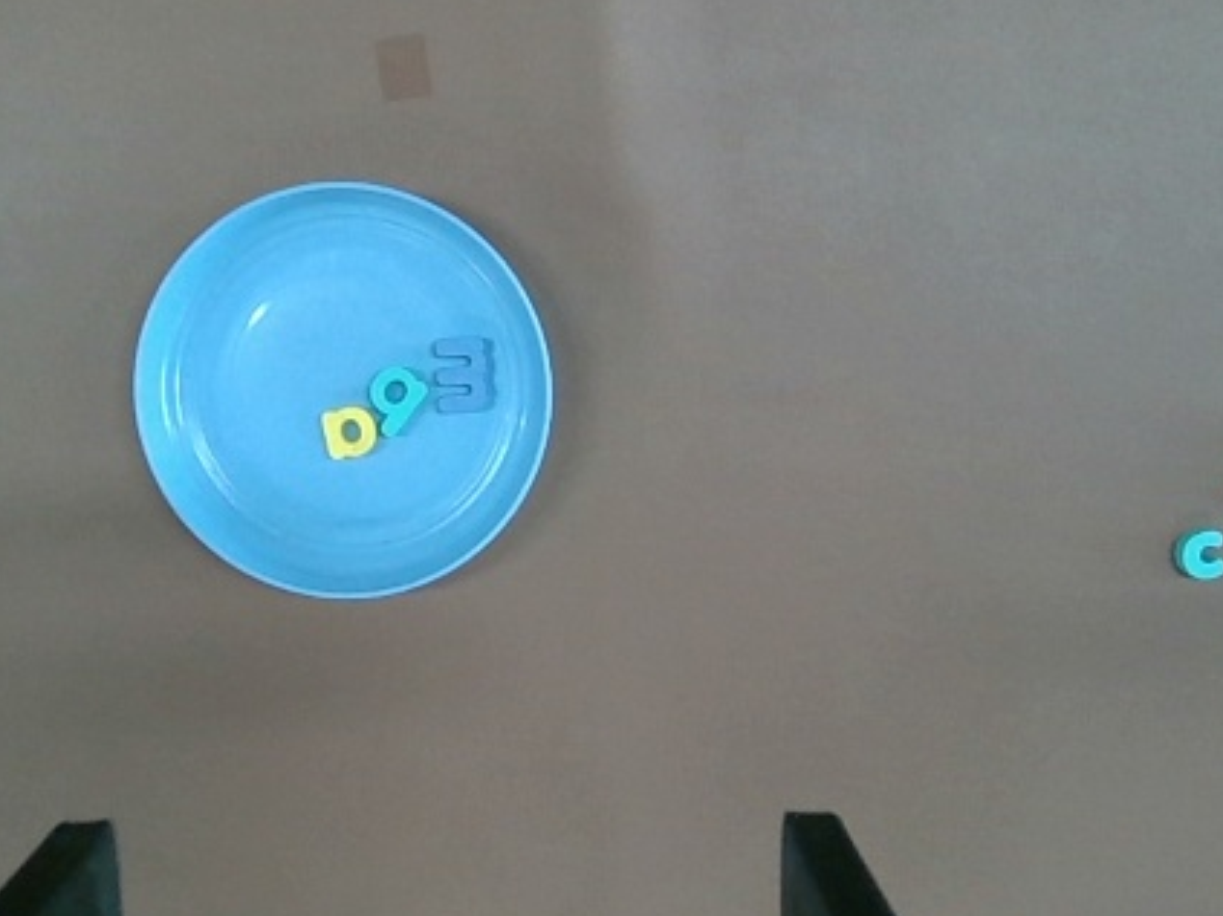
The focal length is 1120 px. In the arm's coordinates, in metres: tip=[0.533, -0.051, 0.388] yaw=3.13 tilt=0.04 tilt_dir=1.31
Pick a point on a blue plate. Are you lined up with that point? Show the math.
Blue plate: pixel (244, 492)
Spot straight below the gripper: (513, 443)
Error right in the image ~ -0.134 m
Error up in the image ~ -0.023 m
Image right, in the arm's axes = (cos(yaw), sin(yaw)) = (cos(3.13), sin(3.13)) = (-1.000, 0.012)
Image up, in the arm's axes = (-sin(yaw), cos(yaw)) = (-0.012, -1.000)
Move = error right * image right + error up * image up = -0.134 * (-1.000, 0.012) + (-0.023) * (-0.012, -1.000) = (0.134, 0.021) m
Target = tip + move = (0.533, -0.051) + (0.134, 0.021) = (0.667, -0.030) m
Distance to move = sqrt(0.134**2 + 0.021**2) = 0.136 m
Lined up (within 0.02 m)? 0.136 >= 0.02, so no
